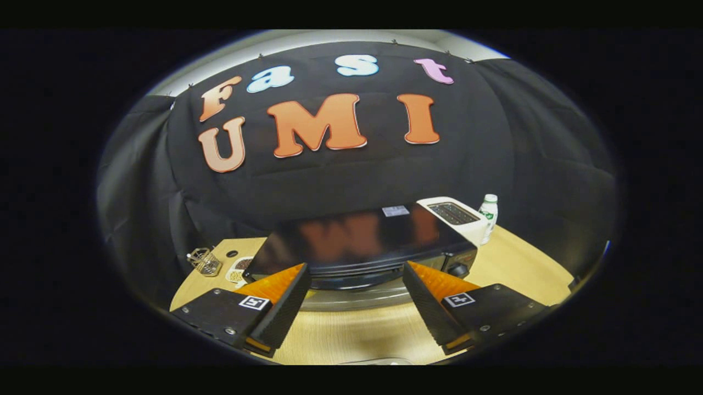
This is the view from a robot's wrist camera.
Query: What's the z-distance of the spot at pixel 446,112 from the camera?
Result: 60.2 centimeters
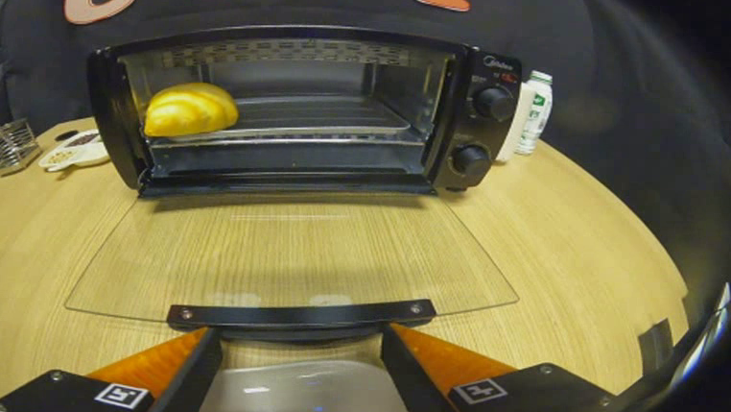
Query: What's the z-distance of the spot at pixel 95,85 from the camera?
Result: 15.6 centimeters
